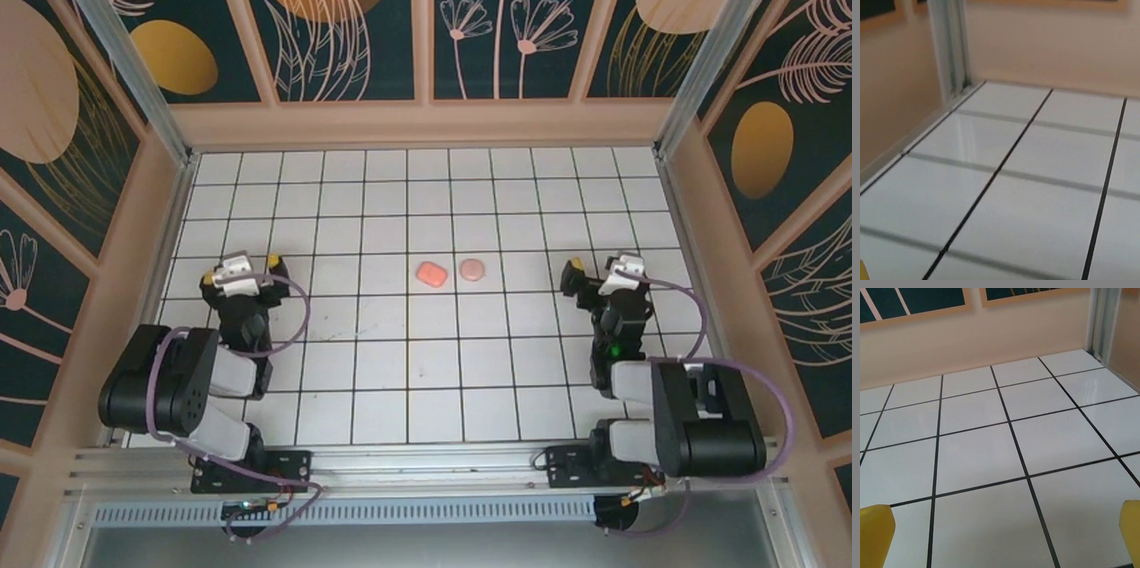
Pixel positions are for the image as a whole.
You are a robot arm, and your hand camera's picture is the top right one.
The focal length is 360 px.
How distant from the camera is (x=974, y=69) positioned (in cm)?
58.1

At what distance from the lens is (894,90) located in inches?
18.20

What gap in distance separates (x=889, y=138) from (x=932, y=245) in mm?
228

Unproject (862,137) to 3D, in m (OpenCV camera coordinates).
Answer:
(-0.152, -0.002, 0.415)

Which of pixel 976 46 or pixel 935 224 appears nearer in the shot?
pixel 935 224

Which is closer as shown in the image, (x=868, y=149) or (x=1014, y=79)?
(x=868, y=149)

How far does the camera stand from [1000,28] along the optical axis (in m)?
0.528

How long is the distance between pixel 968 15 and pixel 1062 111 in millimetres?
221

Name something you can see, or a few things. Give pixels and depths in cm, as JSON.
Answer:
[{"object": "metal corner post", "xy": [948, 13], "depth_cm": 52.2}]

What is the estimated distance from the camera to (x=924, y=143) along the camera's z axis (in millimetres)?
386

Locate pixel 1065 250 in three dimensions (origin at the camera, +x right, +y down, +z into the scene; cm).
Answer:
(4.7, 7.8, 24.7)

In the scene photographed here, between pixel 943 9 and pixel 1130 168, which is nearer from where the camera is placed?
pixel 1130 168

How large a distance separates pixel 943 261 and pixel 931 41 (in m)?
0.363

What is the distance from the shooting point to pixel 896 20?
0.454 meters

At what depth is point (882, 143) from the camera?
17.54 inches

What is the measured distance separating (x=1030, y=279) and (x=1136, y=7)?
1.217 ft

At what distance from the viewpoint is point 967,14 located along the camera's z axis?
0.537 m

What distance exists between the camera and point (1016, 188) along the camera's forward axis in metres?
0.310
